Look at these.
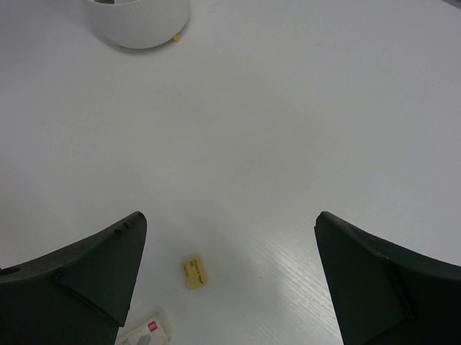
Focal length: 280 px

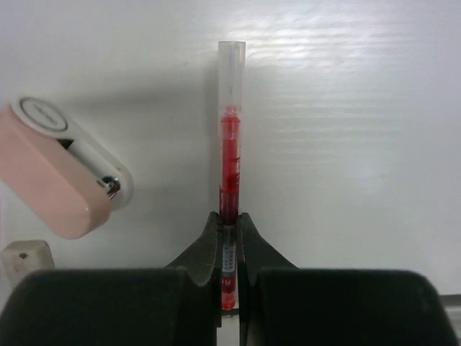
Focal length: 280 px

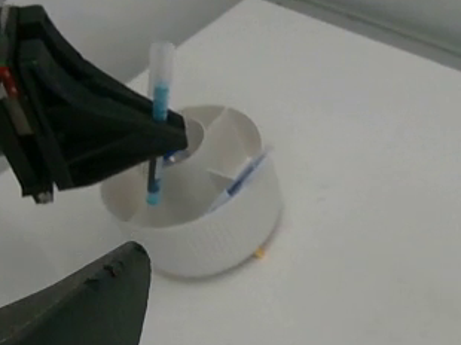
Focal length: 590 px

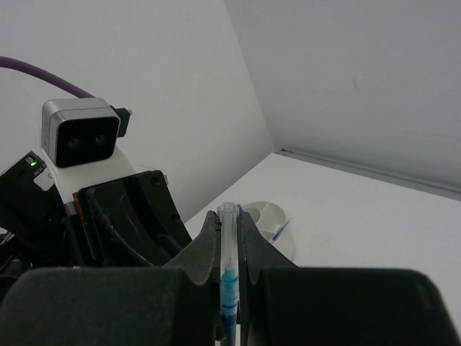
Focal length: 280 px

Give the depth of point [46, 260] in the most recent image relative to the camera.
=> Close to 24.8cm.
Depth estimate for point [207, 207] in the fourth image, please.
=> Looks like 83.5cm.
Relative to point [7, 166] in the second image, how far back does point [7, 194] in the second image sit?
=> Looks like 3.9cm.
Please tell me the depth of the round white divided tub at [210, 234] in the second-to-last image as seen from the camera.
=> I'd say 48.6cm.
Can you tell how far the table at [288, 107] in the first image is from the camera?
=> Around 38.6cm.
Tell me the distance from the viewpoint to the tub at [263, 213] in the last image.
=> About 57.9cm from the camera.
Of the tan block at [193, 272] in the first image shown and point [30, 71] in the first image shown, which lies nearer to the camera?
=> That's the tan block at [193, 272] in the first image shown.
